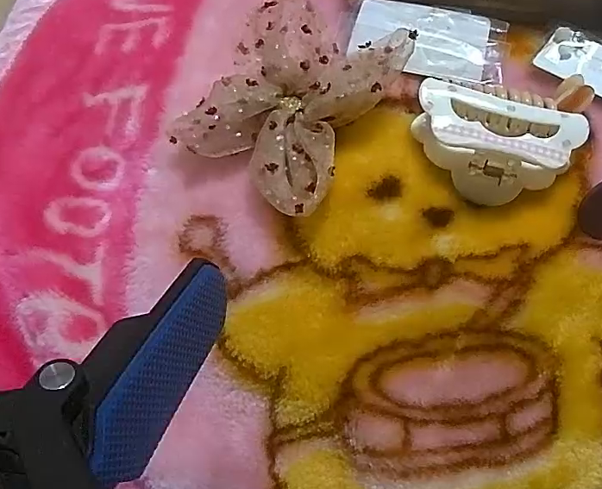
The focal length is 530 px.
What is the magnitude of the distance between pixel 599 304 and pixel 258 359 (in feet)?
0.46

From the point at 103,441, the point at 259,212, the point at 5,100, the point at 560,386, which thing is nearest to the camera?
the point at 103,441

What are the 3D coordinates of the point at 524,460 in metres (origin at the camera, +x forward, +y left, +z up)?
(0.193, -0.084, -0.093)

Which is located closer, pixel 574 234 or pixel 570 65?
pixel 574 234

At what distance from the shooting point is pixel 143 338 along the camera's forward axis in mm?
93

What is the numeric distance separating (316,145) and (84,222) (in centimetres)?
12.0

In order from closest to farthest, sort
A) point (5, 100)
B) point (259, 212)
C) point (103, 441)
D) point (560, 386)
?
point (103, 441) < point (560, 386) < point (259, 212) < point (5, 100)

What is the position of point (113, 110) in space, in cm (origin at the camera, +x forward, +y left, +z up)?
(27.0, 10.4, 6.5)

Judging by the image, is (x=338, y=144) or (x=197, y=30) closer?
(x=338, y=144)

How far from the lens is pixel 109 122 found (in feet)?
0.88

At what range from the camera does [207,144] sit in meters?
0.23

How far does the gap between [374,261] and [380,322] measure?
0.03 meters

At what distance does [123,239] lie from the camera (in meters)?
0.23

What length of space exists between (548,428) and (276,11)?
0.22 meters

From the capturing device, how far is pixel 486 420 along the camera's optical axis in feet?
0.64

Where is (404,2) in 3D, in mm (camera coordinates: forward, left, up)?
(264, -54, 132)

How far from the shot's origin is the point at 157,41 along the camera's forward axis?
0.941ft

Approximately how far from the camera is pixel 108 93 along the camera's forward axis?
0.28 meters

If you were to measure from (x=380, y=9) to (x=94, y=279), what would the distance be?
19.6 cm

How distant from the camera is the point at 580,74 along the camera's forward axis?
8.66 inches

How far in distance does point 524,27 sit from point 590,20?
40mm

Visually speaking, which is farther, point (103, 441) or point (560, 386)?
point (560, 386)

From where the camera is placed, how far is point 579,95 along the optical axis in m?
0.21
